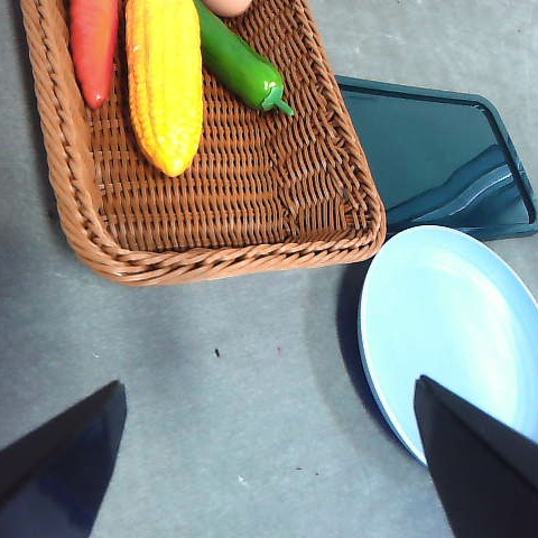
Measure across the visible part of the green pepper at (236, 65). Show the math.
Physical size ~ 3.1 cm
Endpoints: (222, 82), (252, 48)
Apparent size = sqrt((252 - 222)**2 + (82 - 48)**2) = 45 px
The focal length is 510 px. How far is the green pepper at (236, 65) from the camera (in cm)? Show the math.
Distance = focal length * physical size / apparent size = 510 * 3.1 / 45 = 35.1 cm
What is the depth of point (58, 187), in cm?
23.8
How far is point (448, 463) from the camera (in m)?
0.102
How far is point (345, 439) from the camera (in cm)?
33.2
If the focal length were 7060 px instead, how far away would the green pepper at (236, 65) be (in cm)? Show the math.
Distance = focal length * physical size / apparent size = 7060 * 3.1 / 45 = 486.4 cm
